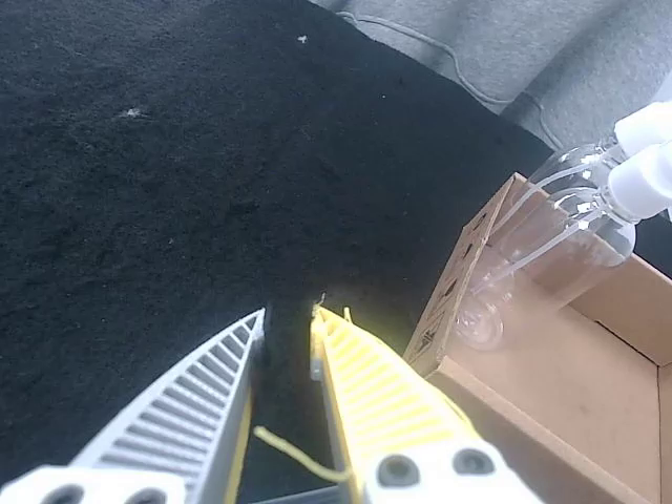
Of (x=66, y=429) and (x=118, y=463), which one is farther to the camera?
(x=66, y=429)

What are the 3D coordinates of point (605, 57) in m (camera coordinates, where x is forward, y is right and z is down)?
(0.575, 0.338, -0.228)

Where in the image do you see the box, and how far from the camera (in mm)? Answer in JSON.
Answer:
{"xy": [567, 383], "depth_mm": 269}

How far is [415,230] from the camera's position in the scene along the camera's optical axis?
1.011ft

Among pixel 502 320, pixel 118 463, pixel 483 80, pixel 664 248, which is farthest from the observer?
pixel 483 80

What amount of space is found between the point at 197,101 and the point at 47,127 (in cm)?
9.2

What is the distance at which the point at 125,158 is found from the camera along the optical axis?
262 millimetres

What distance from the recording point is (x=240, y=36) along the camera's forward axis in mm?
375

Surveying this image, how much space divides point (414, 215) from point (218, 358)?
22.5 cm

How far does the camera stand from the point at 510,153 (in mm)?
409

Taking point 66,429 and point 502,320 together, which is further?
point 502,320

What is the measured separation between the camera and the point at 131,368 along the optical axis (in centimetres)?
19.7

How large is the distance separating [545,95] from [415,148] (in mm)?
374

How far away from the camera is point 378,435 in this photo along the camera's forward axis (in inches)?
3.51

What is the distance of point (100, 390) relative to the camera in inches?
7.40

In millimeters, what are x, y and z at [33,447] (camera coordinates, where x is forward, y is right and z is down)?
(169, -104, 71)

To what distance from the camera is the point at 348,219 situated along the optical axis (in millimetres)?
292

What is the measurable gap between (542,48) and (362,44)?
254mm
